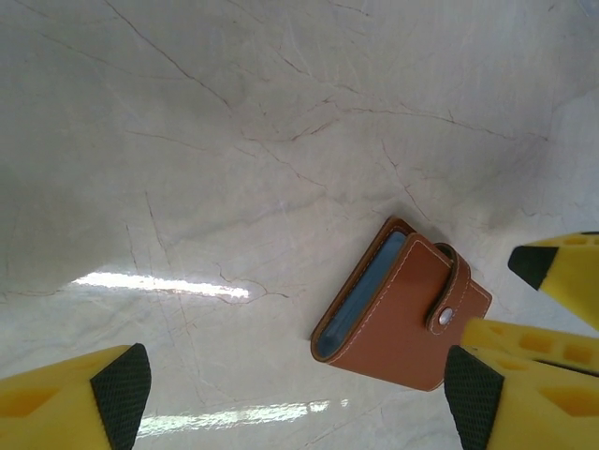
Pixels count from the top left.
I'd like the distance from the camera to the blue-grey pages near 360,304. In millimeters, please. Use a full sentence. The range from the camera to the blue-grey pages near 360,304 is 166 millimetres.
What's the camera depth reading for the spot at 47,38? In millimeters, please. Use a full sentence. Measured from the camera, the spot at 47,38 is 89 millimetres away.
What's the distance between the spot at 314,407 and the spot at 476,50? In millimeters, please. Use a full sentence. Measured point to point, the spot at 314,407 and the spot at 476,50 are 197 millimetres apart.
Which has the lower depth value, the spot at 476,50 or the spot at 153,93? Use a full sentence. Looking at the spot at 476,50 and the spot at 153,93, the camera sits closer to the spot at 153,93.
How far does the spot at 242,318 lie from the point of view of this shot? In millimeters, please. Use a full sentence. The distance from the camera to the spot at 242,318 is 152 millimetres.
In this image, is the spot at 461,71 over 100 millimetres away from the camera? Yes.
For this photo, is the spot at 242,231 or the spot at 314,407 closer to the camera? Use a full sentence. Between the spot at 242,231 and the spot at 314,407, the one that comes first in depth is the spot at 242,231.
